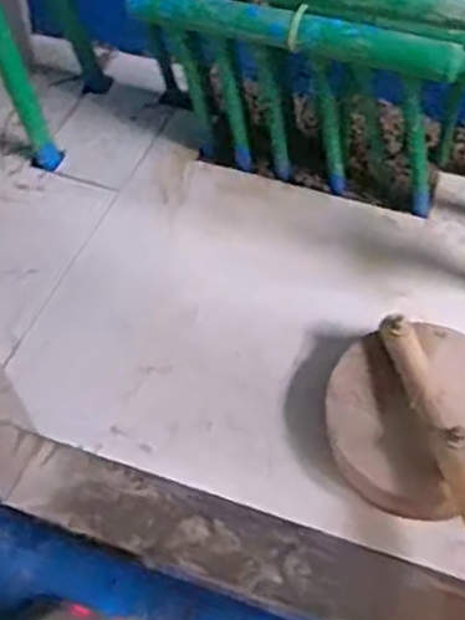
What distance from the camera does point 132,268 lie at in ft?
2.611

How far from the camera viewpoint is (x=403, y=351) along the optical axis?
0.636m

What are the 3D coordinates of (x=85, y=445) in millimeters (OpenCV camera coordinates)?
(-124, 112, 699)

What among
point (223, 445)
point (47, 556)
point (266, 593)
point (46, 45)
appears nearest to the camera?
point (266, 593)

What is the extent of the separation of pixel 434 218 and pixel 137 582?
0.488 meters

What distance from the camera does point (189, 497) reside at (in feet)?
2.176

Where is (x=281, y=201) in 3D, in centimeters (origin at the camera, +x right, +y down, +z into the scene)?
(5.2, -11.6, 81.9)

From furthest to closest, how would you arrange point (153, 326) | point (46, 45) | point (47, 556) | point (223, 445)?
point (46, 45), point (47, 556), point (153, 326), point (223, 445)

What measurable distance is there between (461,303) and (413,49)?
25.8cm

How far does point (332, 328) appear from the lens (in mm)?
744

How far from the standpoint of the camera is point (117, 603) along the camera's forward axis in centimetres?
85.0

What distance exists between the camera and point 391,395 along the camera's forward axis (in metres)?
0.645

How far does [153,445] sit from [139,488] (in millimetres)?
38

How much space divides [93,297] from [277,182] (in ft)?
0.744

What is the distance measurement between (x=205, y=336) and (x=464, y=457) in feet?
0.917

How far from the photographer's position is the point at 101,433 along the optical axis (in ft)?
2.312

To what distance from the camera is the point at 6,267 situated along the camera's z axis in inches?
31.30

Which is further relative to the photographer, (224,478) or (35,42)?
(35,42)

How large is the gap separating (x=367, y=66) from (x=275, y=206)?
20.0 cm

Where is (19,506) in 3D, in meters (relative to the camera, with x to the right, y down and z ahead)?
(-0.170, 0.155, 0.671)

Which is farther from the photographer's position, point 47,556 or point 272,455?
point 47,556

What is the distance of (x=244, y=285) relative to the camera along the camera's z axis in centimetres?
77.5

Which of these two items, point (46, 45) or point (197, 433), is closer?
point (197, 433)
